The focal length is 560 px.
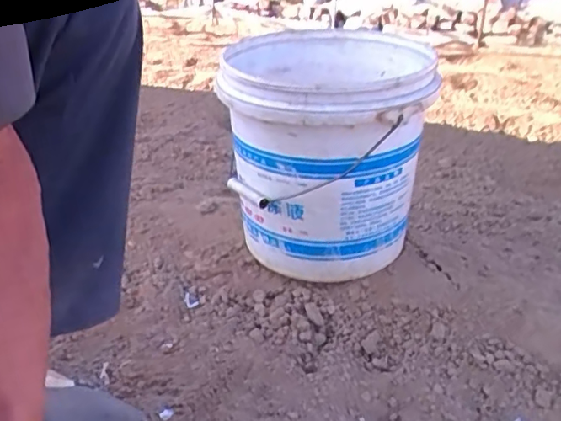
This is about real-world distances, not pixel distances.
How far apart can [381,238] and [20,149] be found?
0.453 metres

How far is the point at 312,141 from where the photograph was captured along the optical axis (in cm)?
59.1

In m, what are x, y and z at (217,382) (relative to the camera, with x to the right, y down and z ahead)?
(-0.067, 0.183, 0.594)

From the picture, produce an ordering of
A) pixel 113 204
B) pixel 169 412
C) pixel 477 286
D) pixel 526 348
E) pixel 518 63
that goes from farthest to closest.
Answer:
pixel 518 63
pixel 477 286
pixel 526 348
pixel 169 412
pixel 113 204

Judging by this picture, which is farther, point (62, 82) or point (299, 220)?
point (299, 220)

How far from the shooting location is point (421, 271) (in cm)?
70.6

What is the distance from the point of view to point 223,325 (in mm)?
689

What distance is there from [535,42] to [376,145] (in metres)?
2.184

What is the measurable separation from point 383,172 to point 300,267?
0.524 ft

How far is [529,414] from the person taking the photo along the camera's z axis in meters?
0.561

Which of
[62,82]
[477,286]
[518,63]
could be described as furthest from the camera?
[518,63]

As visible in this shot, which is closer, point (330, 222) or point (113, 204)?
point (113, 204)

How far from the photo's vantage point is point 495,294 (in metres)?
0.656

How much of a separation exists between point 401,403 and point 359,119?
296 millimetres

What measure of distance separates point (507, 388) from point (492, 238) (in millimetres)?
360

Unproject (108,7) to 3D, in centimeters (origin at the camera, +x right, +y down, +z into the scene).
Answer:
(-11.7, -13.9, 38.2)

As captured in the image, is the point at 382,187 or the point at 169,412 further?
the point at 382,187

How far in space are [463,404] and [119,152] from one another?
1.372 feet

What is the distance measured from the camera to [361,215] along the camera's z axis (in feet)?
2.116

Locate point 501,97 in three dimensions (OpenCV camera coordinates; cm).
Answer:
(71.0, -36.4, 179.7)

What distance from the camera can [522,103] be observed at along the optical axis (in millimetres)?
1704

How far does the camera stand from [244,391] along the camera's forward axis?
1.920ft

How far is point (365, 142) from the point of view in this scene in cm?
57.7
